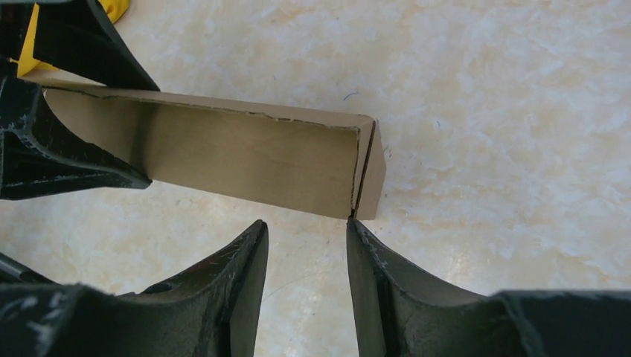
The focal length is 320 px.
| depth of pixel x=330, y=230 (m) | 0.37 |
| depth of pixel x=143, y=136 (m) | 0.21 |
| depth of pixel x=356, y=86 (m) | 0.39 |
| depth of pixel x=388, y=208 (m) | 0.36 |
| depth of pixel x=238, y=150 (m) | 0.20 |
